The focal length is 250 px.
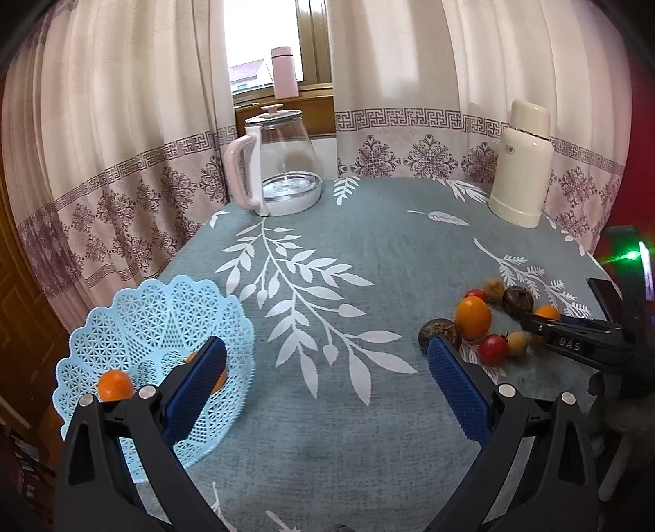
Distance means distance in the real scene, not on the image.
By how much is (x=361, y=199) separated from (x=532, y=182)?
347mm

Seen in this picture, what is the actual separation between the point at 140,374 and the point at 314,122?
639 millimetres

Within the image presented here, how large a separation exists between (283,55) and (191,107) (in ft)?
0.890

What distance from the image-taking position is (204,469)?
13.0cm

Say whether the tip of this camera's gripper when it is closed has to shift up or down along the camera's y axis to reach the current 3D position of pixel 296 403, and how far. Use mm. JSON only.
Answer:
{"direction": "down", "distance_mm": 75}

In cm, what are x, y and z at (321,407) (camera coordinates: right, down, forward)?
(-0.2, 11.1, 17.9)

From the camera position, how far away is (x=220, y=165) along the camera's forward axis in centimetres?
61.1

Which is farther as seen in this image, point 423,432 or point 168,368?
point 168,368

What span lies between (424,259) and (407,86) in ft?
1.518

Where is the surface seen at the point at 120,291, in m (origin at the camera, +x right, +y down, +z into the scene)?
(-0.226, 0.026, 0.211)

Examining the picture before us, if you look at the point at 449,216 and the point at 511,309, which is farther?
the point at 449,216

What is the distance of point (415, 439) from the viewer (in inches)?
5.78

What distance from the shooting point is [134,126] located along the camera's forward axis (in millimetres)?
466

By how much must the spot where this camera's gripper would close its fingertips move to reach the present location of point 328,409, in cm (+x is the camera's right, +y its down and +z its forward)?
(0.3, 7.7, 4.7)

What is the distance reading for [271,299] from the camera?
0.285 meters

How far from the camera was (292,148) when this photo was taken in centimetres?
43.0

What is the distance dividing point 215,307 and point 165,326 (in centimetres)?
7.2

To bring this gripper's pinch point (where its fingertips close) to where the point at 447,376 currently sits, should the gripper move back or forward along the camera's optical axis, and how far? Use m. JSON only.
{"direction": "back", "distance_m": 0.043}

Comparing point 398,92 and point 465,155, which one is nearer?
point 398,92

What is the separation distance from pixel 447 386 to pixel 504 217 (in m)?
0.457

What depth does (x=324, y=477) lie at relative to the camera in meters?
0.130

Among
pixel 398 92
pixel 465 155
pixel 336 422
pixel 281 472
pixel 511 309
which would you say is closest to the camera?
pixel 281 472

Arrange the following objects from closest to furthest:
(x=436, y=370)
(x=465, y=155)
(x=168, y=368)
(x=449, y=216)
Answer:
(x=436, y=370) < (x=168, y=368) < (x=449, y=216) < (x=465, y=155)

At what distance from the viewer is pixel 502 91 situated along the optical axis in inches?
16.18

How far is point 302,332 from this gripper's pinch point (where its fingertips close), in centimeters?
11.8

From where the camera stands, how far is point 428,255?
32.4 centimetres

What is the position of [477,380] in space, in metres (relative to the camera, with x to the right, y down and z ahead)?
(0.054, 0.040, 0.071)
